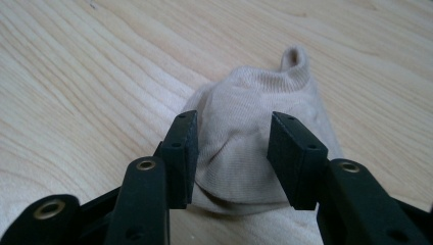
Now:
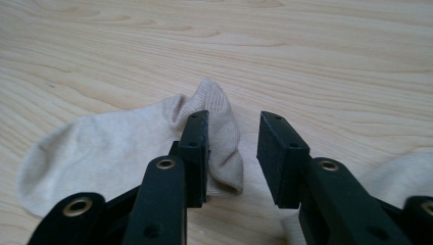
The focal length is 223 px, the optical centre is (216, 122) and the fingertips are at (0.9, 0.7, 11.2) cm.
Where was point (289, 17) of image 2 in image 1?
[382, 26]
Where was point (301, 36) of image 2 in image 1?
[395, 52]
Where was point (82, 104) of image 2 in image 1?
[133, 44]
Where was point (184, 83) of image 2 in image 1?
[264, 61]
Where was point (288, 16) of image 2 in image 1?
[381, 25]
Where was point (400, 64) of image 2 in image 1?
out of view
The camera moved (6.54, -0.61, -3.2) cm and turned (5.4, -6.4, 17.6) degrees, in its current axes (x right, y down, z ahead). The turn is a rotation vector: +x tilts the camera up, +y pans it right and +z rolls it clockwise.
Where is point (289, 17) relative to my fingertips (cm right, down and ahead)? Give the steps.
Match in image 1: (382, 26)
Lens distortion: small
With the camera's turn undone = (382, 26) rotated by (-5.4, 6.4, -17.6) degrees = (378, -8)
Disparity in x = 378 - 289 = 89 px
Pixels from centre = 378 - 216 = 162 px
Depth = (focal length · move right - pixels from centre · move ahead) / disparity = (223 · 6.54 - 162 · (-3.2)) / 89 = (1458.42 - (-518.4)) / 89 = 1976.82 / 89 = 22.2 cm
Right of the camera = (x - centre x) · depth / focal length = (289 - 216) · 22.2 / 223 = 7.3 cm
Down from the camera = (y - centre y) · depth / focal length = (17 - 122) · 22.2 / 223 = -10.5 cm
Offset = (right, down, depth) - fingertips = (7.3, -10.5, 22.2) - (0.9, 0.7, 11.2) = (6.4, -11.2, 11.0) cm
Would closing now pinch that exact spot? no
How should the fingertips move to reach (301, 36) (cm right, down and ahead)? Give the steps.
Match in image 1: (395, 52)
Lens distortion: small
With the camera's turn undone = (395, 52) rotated by (-5.4, 6.4, -17.6) degrees = (402, 12)
Disparity in x = 402 - 301 = 101 px
Pixels from centre = 402 - 216 = 186 px
Depth = (focal length · move right - pixels from centre · move ahead) / disparity = (223 · 6.54 - 186 · (-3.2)) / 101 = (1458.42 - (-595.2)) / 101 = 2053.62 / 101 = 20.3 cm
Right of the camera = (x - centre x) · depth / focal length = (301 - 216) · 20.3 / 223 = 7.7 cm
Down from the camera = (y - centre y) · depth / focal length = (36 - 122) · 20.3 / 223 = -7.8 cm
Offset = (right, down, depth) - fingertips = (7.7, -7.8, 20.3) - (0.9, 0.7, 11.2) = (6.8, -8.5, 9.1) cm
Would closing now pinch that exact spot? no
